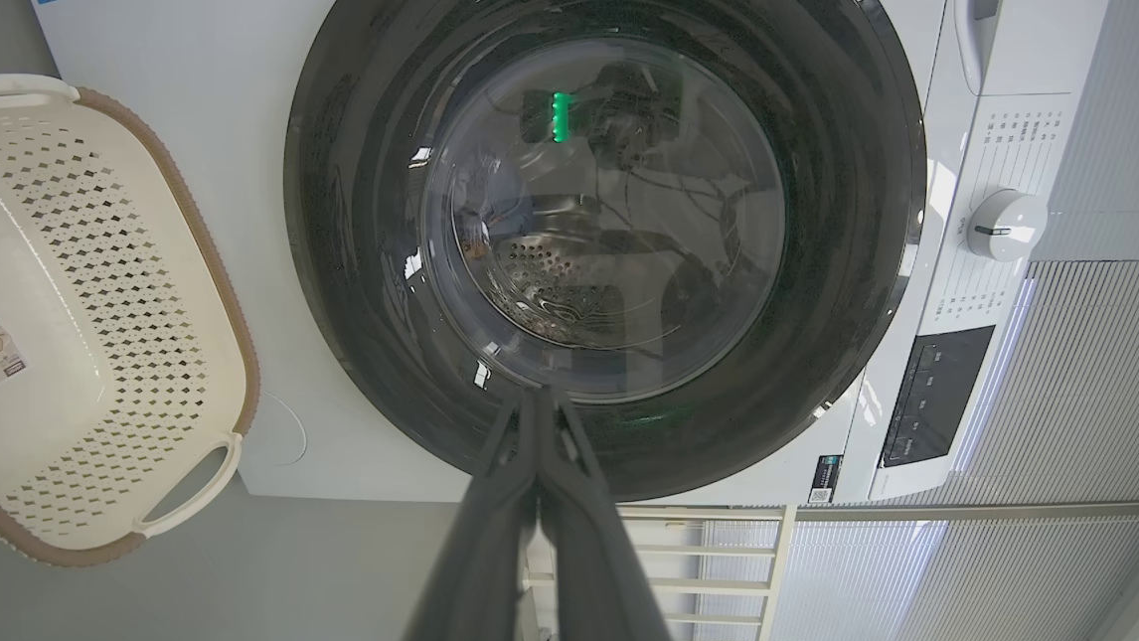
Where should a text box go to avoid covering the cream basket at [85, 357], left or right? right
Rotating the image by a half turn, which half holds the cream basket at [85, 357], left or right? right
